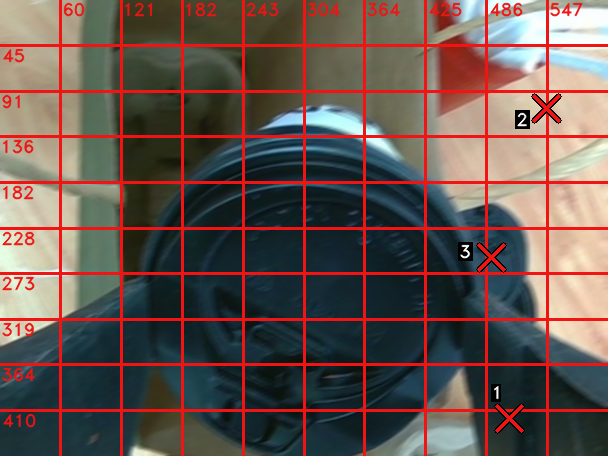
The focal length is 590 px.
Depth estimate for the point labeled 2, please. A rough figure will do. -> In camera coordinates, the point labeled 2 has a depth of 23 inches.
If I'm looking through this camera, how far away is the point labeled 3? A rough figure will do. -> The scene depth at the point labeled 3 is 16 inches.
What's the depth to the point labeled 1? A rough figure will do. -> The camera sees the point labeled 1 at a depth of 4 inches.
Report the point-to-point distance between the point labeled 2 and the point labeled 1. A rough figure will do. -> In the real scene, the point labeled 2 and the point labeled 1 are separated by 22 inches, point to point.
